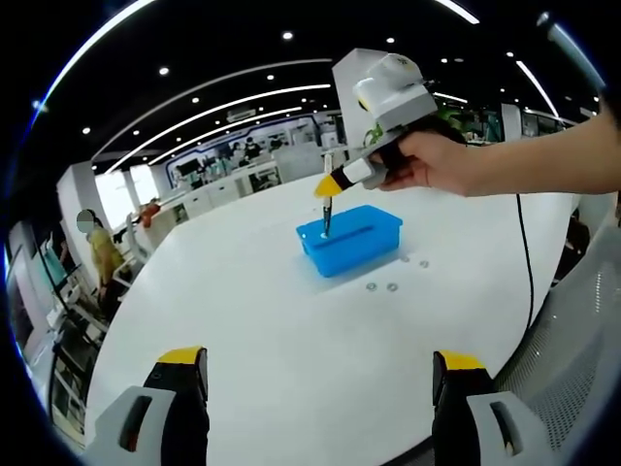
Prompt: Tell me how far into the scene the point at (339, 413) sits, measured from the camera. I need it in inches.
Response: 5.9

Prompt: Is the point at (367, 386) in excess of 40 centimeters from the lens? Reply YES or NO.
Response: NO

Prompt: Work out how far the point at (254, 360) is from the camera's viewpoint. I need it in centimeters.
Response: 21.7

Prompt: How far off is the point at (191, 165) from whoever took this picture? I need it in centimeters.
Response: 415.0

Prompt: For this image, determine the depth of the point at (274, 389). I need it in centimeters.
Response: 18.1

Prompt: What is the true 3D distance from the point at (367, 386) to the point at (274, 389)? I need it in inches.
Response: 3.9

